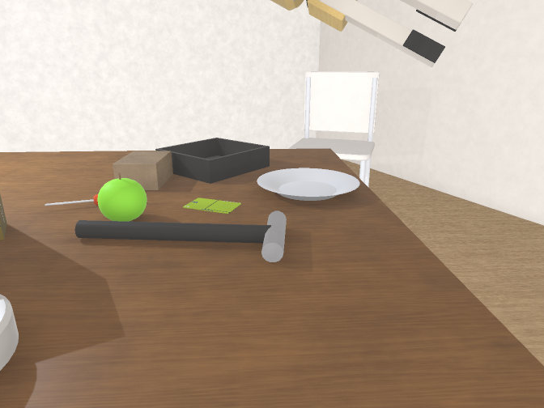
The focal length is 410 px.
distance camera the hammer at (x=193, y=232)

Roughly 0.540 m.

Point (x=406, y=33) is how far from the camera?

Roughly 0.303 m.

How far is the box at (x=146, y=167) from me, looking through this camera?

Roughly 0.760 m.

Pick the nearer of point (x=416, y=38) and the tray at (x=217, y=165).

Point (x=416, y=38).

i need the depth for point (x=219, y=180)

Roughly 0.837 m.

